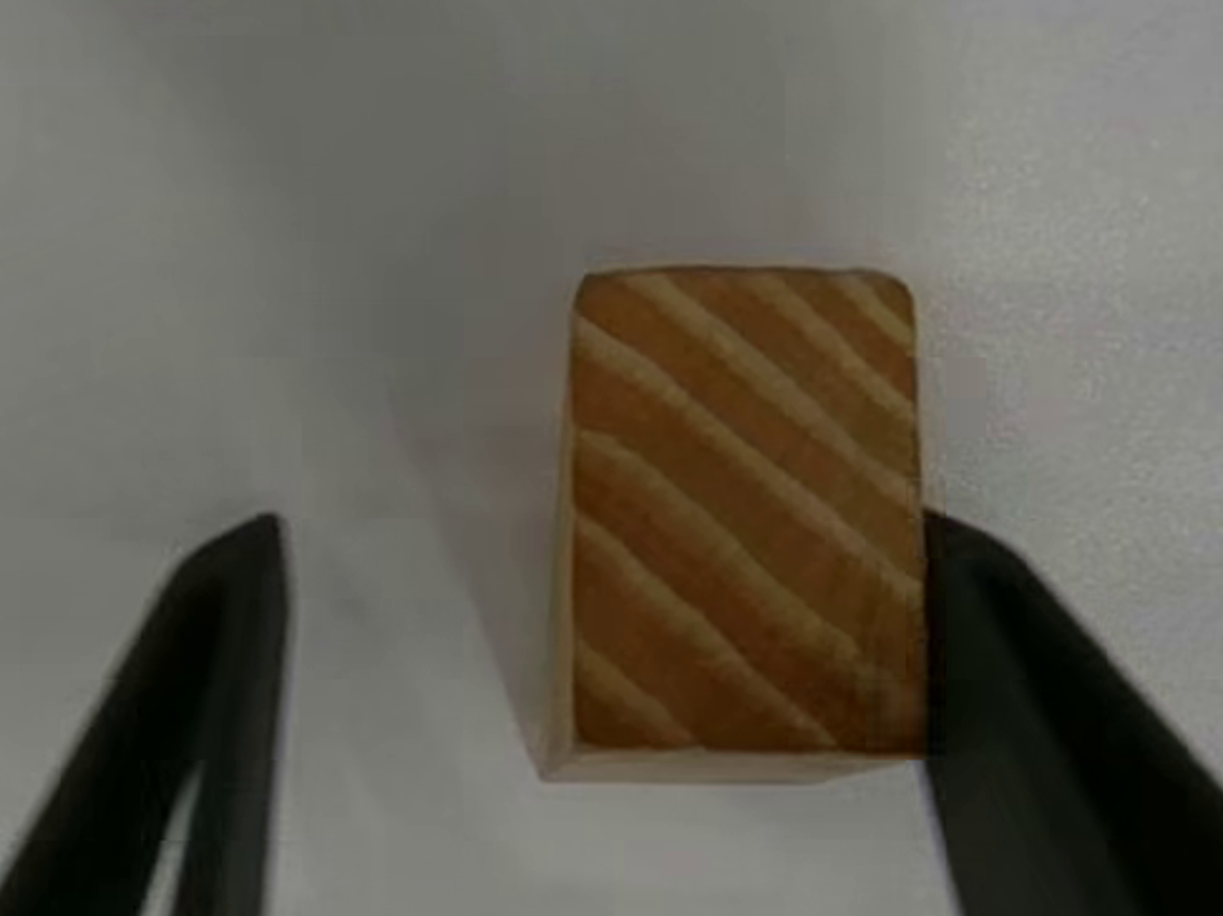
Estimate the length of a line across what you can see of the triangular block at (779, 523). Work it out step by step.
Physical size ≈ 2.6 cm
Endpoints: (557, 519), (922, 527)
Apparent size = √((922 - 557)² + (527 - 519)²) = 365 px
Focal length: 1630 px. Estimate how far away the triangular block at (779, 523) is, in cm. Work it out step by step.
Depth = focal length × physical size / apparent size = 1630 × 2.6 / 365 = 11.6 cm
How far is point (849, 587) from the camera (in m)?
0.116
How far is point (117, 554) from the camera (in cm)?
13.2
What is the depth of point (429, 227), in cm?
11.7
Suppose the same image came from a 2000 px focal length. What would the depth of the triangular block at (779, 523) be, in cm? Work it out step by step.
Depth = focal length × physical size / apparent size = 2000 × 2.6 / 365 = 14.2 cm
